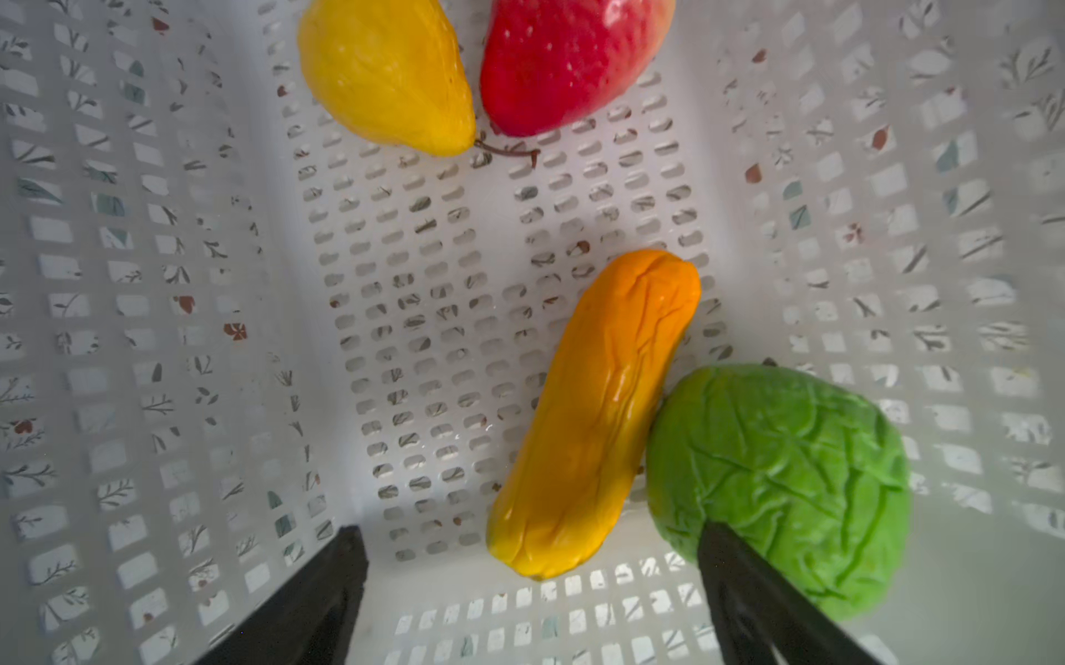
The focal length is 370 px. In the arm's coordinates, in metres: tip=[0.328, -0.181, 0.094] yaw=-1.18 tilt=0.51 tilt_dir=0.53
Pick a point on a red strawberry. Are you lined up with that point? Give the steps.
Red strawberry: pixel (567, 51)
Spot straight below the gripper: (537, 495)
Offset right in the picture: about 0.012 m
Offset up in the picture: about 0.139 m
Picture right, in the arm's axes = (cos(yaw), sin(yaw)) = (cos(-1.18), sin(-1.18)) = (0.381, -0.925)
Picture up, in the arm's axes = (-sin(yaw), cos(yaw)) = (0.925, 0.381)
Move = offset right * picture right + offset up * picture up = 0.012 * (0.381, -0.925) + 0.139 * (0.925, 0.381) = (0.133, 0.042) m
Goal = tip + move = (0.328, -0.181) + (0.133, 0.042) = (0.461, -0.139) m
Length of the move = sqrt(0.133^2 + 0.042^2) = 0.139 m
Lined up (within 0.02 m)? 0.139 >= 0.02, so no
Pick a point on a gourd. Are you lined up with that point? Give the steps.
Gourd: pixel (556, 511)
Spot straight below the gripper: (537, 495)
Offset right in the picture: about 0.007 m
Offset up in the picture: about -0.005 m
Picture right, in the arm's axes = (cos(yaw), sin(yaw)) = (cos(-1.18), sin(-1.18)) = (0.381, -0.925)
Picture up, in the arm's axes = (-sin(yaw), cos(yaw)) = (0.925, 0.381)
Move = offset right * picture right + offset up * picture up = 0.007 * (0.381, -0.925) + (-0.005) * (0.925, 0.381) = (-0.002, -0.008) m
Goal = tip + move = (0.328, -0.181) + (-0.002, -0.008) = (0.326, -0.189) m
Length of the move = sqrt((-0.002)^2 + (-0.008)^2) = 0.008 m
Lined up (within 0.02 m)? 0.008 < 0.02, so yes
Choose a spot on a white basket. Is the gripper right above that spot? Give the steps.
White basket: pixel (286, 303)
Spot straight below the gripper: (537, 495)
Offset right in the picture: about -0.115 m
Offset up in the picture: about 0.067 m
Picture right, in the arm's axes = (cos(yaw), sin(yaw)) = (cos(-1.18), sin(-1.18)) = (0.381, -0.925)
Picture up, in the arm's axes = (-sin(yaw), cos(yaw)) = (0.925, 0.381)
Move = offset right * picture right + offset up * picture up = -0.115 * (0.381, -0.925) + 0.067 * (0.925, 0.381) = (0.018, 0.132) m
Goal = tip + move = (0.328, -0.181) + (0.018, 0.132) = (0.346, -0.049) m
Length of the move = sqrt(0.018^2 + 0.132^2) = 0.133 m
Lined up (within 0.02 m)? 0.133 >= 0.02, so no
